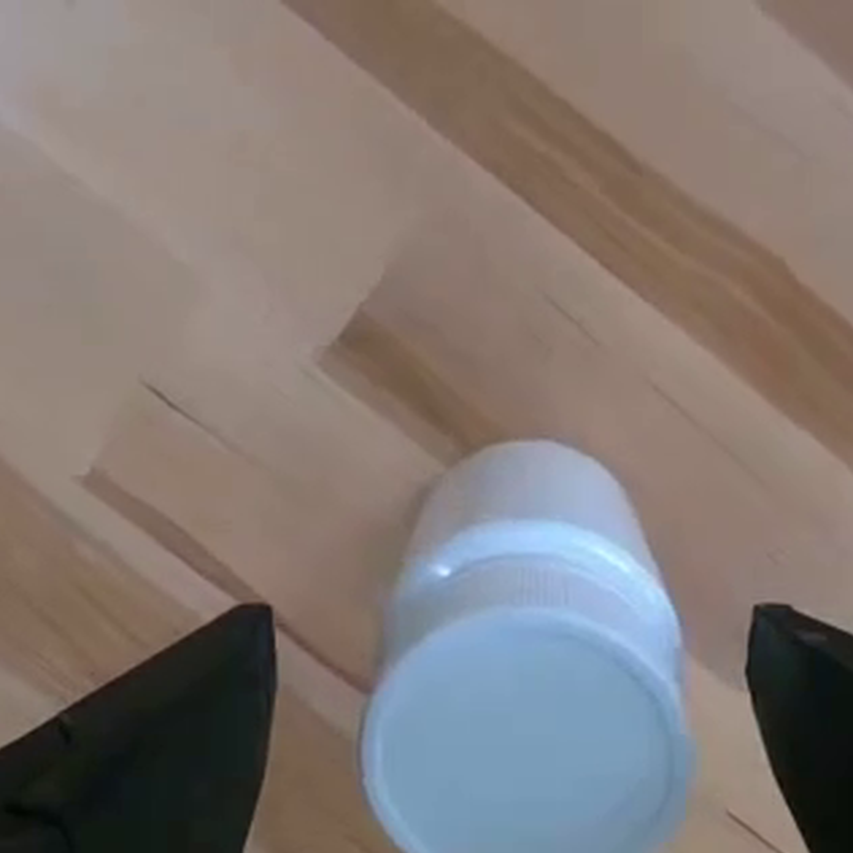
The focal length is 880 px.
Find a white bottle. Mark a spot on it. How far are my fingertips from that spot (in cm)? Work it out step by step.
Where the fingertips would meet: pixel (526, 637), depth ~ 10.9 cm
White bottle: pixel (525, 740), depth ~ 9.2 cm
Ahead = object depth - fingertip depth = 9.2 - 10.9 = -1.7 cm
Right of the fingertips ~ -0.2 cm
Down from the fingertips ~ 0.8 cm
Distance = sqrt(ahead**2 + right**2 + down**2) = sqrt((-1.7)**2 + (-0.2)**2 + 0.8**2) = 1.9 cm
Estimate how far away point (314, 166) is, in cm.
14.6
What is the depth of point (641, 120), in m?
0.139
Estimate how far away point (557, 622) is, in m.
0.088
